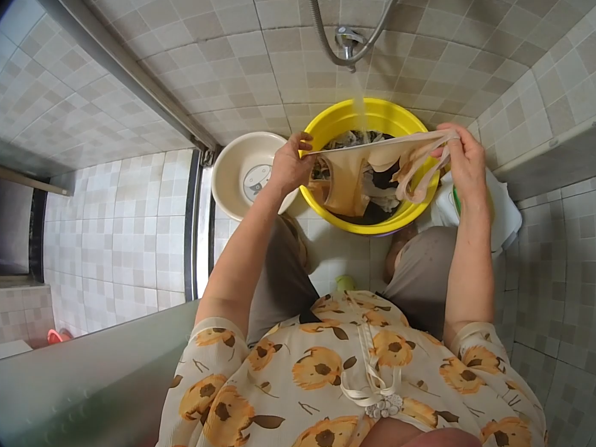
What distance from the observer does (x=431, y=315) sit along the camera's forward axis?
0.43 m

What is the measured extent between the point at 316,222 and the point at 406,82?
0.57m

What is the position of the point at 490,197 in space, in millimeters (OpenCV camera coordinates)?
(478, -72, 530)

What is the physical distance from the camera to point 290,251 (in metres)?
0.55

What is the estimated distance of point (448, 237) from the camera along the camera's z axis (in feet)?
1.51

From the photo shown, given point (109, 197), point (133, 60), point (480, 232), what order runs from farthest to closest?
point (109, 197)
point (133, 60)
point (480, 232)

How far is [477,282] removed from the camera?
0.33m

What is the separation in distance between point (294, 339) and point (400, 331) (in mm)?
149

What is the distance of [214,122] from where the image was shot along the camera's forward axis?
2.690 feet

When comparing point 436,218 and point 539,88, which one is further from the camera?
point 436,218

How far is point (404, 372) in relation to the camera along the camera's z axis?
250mm

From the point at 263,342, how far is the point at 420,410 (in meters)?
0.22

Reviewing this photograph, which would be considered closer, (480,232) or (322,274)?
(480,232)

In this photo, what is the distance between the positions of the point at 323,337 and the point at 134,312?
105.2cm

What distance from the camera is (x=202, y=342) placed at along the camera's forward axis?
0.911ft

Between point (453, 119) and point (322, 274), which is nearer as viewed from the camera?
point (453, 119)

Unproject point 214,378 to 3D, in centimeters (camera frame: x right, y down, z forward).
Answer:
(-9.4, 15.8, 23.1)

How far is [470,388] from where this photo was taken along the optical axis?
204mm

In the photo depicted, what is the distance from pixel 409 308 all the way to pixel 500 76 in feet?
1.99

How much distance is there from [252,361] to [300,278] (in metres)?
0.28

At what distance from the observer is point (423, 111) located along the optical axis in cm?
68.3

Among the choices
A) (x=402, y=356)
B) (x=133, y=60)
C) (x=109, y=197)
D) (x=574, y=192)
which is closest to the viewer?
(x=402, y=356)

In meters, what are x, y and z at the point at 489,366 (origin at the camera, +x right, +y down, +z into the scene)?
(0.228, 0.179, 0.224)
